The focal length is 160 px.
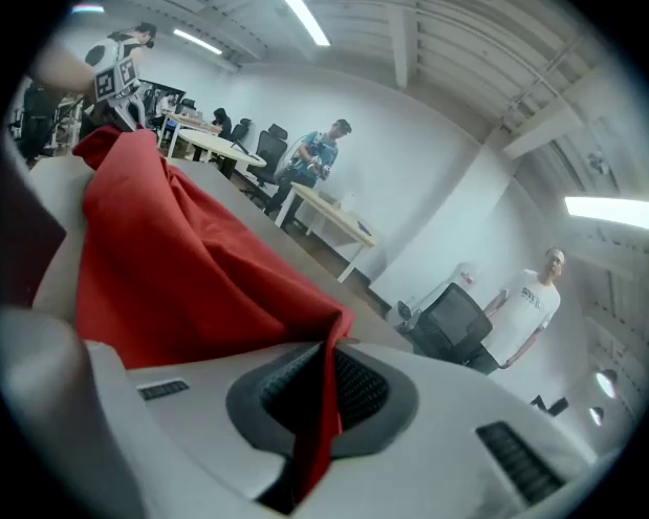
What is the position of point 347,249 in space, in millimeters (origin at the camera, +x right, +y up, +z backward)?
(352, 160, -2387)

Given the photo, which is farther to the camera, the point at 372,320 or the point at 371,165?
the point at 371,165

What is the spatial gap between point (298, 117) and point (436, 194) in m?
2.478

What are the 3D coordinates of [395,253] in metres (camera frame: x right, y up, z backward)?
(1.008, 0.088, -2.119)

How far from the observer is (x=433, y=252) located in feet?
5.650

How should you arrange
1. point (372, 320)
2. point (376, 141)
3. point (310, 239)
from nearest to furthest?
point (372, 320)
point (376, 141)
point (310, 239)

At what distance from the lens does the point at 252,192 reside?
2406 mm

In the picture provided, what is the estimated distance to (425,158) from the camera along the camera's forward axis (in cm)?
162.8

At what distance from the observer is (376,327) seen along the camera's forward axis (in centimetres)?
41.9

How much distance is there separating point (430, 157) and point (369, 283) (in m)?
1.961

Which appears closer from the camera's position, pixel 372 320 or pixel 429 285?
pixel 372 320

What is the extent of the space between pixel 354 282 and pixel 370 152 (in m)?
1.855

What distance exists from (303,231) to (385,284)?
4.988ft

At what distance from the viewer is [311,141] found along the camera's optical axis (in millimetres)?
1575

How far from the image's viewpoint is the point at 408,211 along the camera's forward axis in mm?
1913

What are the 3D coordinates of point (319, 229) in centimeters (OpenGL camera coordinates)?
(-8.4, 48.7, -249.5)

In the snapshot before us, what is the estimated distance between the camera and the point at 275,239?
0.474 metres

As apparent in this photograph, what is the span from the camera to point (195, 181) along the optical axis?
17.69 inches

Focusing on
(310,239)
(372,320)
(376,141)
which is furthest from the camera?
(310,239)

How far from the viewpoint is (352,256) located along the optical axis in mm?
2377

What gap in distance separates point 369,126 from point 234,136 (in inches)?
103.33

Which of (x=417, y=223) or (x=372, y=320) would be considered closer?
(x=372, y=320)

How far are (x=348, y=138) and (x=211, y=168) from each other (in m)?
2.055
